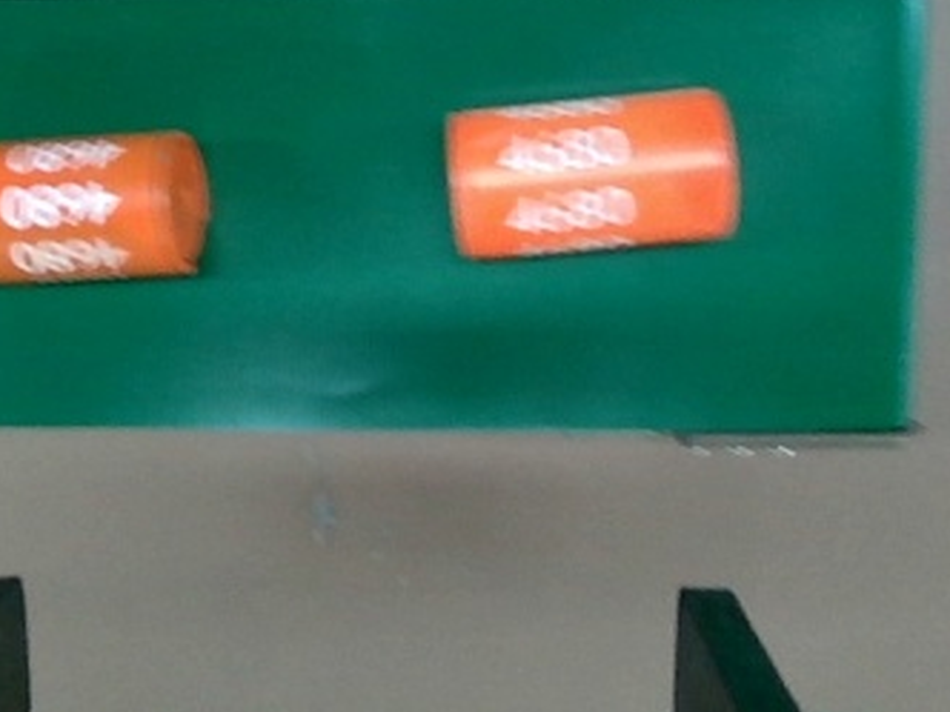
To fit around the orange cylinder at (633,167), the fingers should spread 4.5 centimeters.
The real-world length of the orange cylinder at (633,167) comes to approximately 8.6 centimeters.
